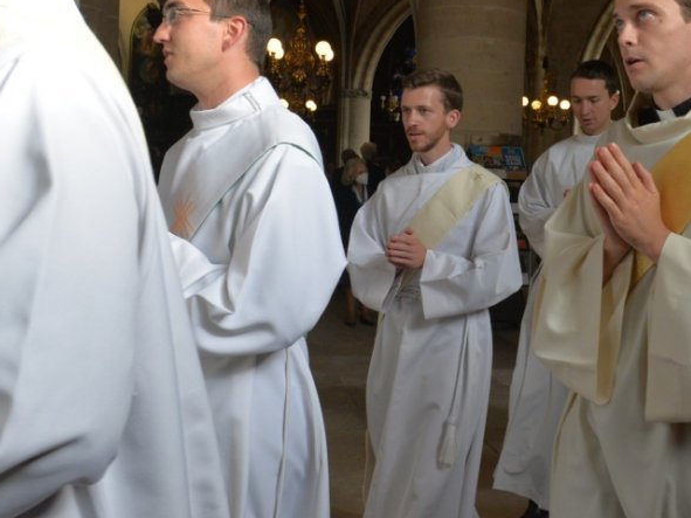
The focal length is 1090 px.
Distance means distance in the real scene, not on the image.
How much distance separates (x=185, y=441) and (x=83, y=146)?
1.33ft

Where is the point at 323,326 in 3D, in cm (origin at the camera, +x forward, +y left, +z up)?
(1108, 21, -68)

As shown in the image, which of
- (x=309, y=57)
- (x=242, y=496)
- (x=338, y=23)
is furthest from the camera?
(x=338, y=23)

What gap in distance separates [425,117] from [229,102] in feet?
4.30

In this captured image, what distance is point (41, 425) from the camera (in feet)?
3.25

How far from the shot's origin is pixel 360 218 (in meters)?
4.04

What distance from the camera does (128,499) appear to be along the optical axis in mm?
1204

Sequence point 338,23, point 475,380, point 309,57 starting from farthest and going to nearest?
point 338,23
point 309,57
point 475,380

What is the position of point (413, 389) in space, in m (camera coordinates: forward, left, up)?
(3.68, -0.23, -0.44)

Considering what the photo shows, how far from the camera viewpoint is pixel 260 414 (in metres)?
2.42

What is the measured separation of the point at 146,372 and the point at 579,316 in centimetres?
138

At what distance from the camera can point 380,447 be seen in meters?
3.72

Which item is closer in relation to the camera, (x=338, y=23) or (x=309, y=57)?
(x=309, y=57)

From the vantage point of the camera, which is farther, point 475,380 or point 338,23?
point 338,23

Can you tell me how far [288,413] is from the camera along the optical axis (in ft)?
8.07

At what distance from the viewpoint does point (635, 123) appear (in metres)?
2.52

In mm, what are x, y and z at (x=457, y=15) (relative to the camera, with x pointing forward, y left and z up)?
(10196, -1062, 2307)

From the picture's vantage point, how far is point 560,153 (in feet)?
17.5

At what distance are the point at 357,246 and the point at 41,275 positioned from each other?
2912 millimetres

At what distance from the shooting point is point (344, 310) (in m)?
12.3

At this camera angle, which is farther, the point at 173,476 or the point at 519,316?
the point at 519,316

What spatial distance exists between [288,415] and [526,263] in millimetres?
9343

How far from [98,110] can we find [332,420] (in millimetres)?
5700
